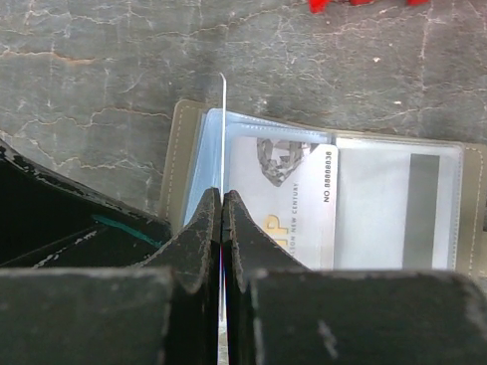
the white credit card marked VIP seen at (285, 180) sideways correction (cm) ... right: 3
the white credit card marked VIP seen at (285, 180) forward offset from the fingertips along the gripper's pointing direction (cm) ... 4
